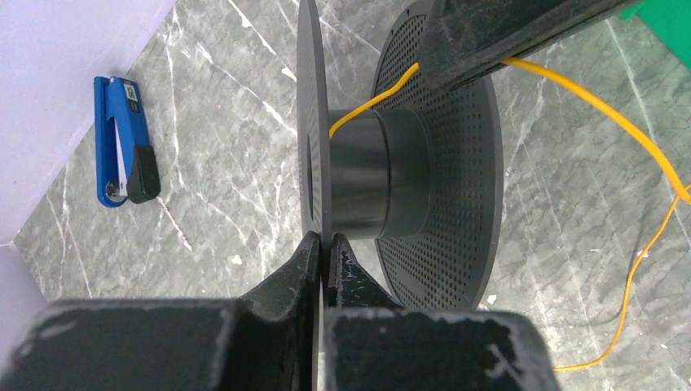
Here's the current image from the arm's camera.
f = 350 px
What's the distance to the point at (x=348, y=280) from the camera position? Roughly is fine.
Around 91 mm
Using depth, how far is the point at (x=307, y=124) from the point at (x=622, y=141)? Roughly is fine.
Around 242 mm
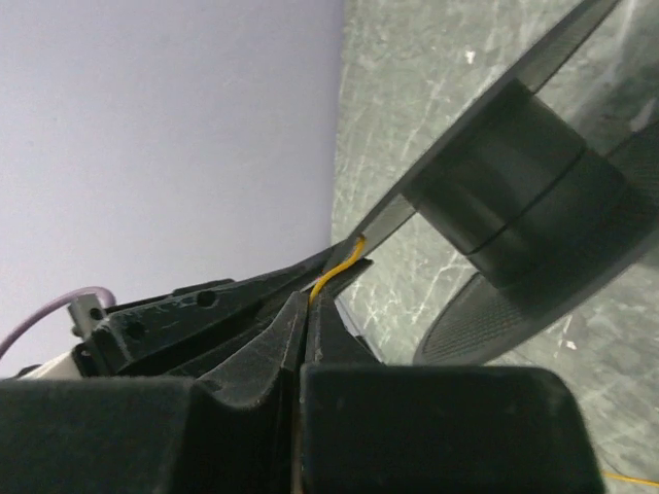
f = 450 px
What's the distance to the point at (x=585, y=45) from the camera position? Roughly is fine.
Around 289 mm
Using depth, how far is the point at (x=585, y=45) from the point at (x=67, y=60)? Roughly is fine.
Around 616 mm
